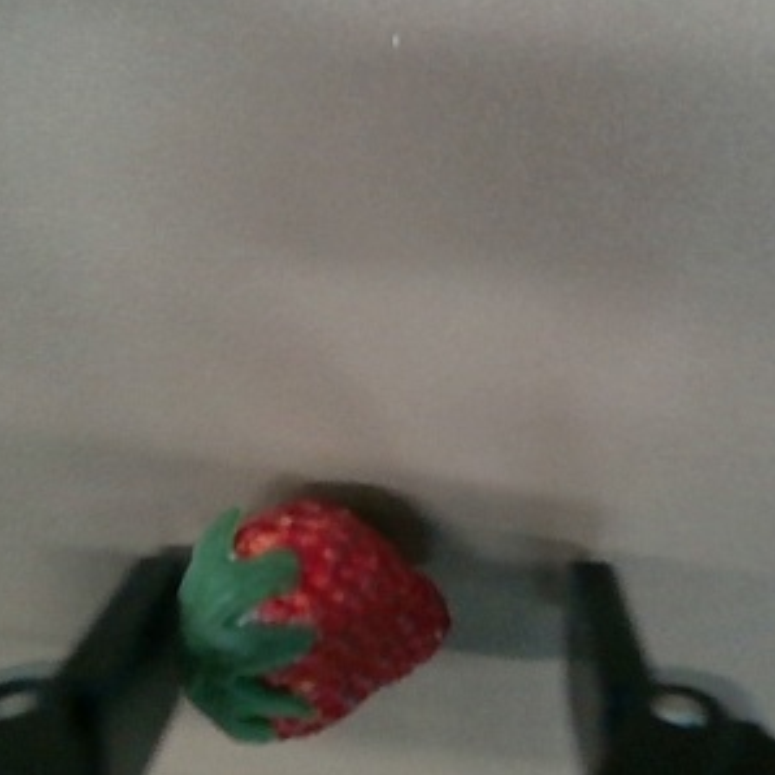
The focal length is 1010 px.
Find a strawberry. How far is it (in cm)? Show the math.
Position in the image: (305, 615)
Endpoints: (206, 714), (376, 532)
Apparent size = sqrt((376 - 206)**2 + (714 - 532)**2) = 249 px
Real size ~ 3.1 cm
Depth = focal length * real size / apparent size = 1010 * 3.1 / 249 = 12.6 cm
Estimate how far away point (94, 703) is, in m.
0.118
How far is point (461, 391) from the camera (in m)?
0.142
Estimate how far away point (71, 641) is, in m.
0.154
